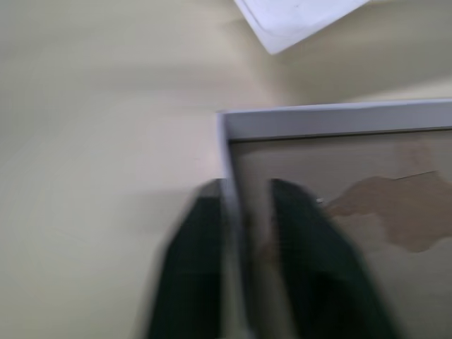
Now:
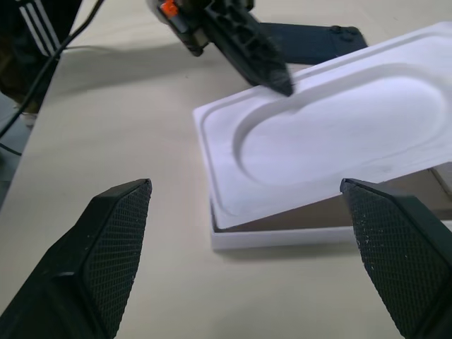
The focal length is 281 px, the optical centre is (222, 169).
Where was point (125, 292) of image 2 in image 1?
on the gripper
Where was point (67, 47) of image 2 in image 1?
out of view
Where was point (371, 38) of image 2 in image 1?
out of view
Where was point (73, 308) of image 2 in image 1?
on the gripper
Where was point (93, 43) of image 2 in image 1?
out of view
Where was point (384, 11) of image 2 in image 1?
out of view
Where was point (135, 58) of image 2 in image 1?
out of view
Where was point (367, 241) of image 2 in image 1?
on the gripper
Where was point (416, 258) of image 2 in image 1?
on the gripper
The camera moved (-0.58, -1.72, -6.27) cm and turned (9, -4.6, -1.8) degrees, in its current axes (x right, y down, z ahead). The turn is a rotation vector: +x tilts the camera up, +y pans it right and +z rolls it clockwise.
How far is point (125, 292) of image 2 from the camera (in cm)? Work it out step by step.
Same point in image 1: it moves with the camera, so can't triangulate
Depth by eye ≈ 7.5 cm
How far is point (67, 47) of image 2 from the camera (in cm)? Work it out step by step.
Same point in image 1: out of view, so can't triangulate
Depth by eye ≈ 33.0 cm
